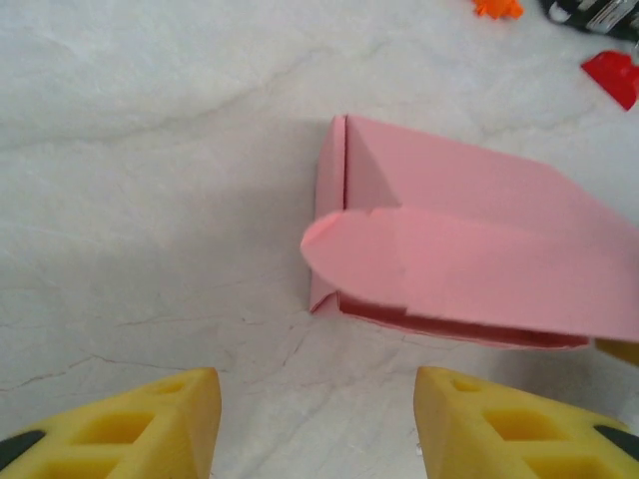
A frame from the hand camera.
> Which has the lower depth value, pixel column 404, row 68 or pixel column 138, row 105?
pixel column 138, row 105
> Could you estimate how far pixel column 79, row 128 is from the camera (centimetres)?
21.4 centimeters
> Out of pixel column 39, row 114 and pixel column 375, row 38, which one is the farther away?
pixel column 375, row 38
